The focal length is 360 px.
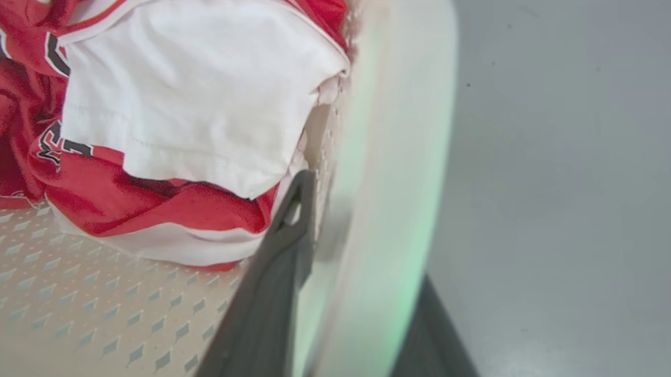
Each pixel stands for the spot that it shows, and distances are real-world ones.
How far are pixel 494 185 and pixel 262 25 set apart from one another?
17.1 cm

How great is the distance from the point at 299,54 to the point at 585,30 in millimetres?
161

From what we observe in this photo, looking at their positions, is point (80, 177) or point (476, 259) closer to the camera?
point (80, 177)

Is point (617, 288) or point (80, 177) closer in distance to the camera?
point (80, 177)

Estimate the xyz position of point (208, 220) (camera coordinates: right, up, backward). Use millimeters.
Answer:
(-66, -16, -185)

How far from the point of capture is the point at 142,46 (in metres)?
0.161

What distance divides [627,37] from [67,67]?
0.982 feet

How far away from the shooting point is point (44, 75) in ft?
0.628

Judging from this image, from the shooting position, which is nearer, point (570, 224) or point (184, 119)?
point (184, 119)

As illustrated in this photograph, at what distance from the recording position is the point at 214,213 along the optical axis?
7.25 inches

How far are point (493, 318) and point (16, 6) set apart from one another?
35.1cm

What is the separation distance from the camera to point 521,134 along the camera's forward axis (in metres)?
0.216

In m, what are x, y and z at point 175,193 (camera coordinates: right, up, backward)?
(-0.086, -0.003, -0.191)

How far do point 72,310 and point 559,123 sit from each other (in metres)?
0.281

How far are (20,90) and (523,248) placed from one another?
0.332m

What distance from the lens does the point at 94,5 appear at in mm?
157

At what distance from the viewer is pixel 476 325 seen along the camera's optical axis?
278 mm

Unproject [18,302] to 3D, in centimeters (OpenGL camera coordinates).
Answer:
(-15.0, -5.4, -16.5)

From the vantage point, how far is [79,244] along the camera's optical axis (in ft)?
0.647

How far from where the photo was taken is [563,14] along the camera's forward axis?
0.188 metres

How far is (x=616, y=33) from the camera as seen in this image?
0.622ft
